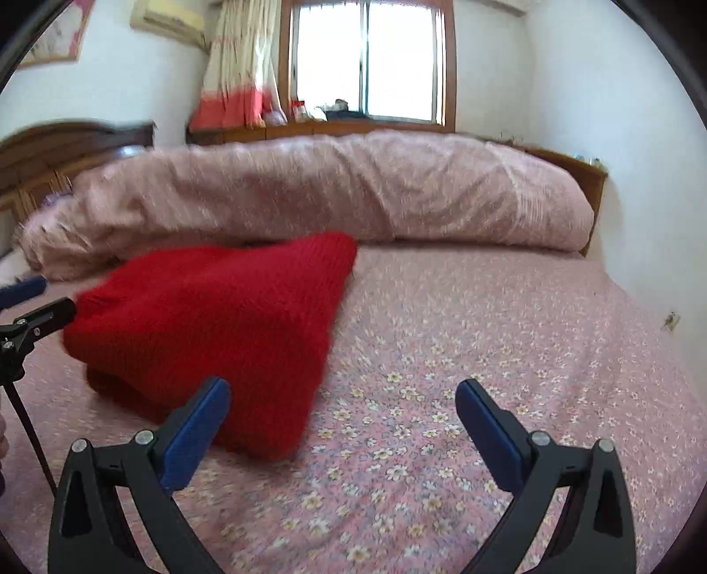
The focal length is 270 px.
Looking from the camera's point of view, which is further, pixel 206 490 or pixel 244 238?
pixel 244 238

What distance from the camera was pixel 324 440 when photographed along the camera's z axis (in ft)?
0.531

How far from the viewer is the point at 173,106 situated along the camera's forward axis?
1498 mm

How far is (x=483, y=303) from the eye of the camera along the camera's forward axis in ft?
0.929

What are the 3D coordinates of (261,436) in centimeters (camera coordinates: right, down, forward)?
(-4.1, 7.0, 12.4)

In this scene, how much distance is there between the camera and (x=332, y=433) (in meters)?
0.167

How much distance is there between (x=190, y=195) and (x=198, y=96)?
2517 mm

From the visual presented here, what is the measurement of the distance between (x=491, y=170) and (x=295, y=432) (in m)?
0.515

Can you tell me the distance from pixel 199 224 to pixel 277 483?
35.8 cm

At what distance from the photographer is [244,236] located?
379 mm

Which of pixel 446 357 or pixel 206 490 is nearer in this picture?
pixel 206 490

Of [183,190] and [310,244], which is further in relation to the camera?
[183,190]

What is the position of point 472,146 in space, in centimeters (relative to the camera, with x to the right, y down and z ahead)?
(27.9, -32.9, 45.6)

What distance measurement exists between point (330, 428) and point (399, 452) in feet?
0.162

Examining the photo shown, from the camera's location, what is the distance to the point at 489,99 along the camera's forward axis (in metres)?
1.667

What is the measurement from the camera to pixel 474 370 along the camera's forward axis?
0.206 meters

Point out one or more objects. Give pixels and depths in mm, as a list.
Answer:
- flowered sheet (508,336): 237 mm

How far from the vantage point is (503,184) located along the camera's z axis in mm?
390
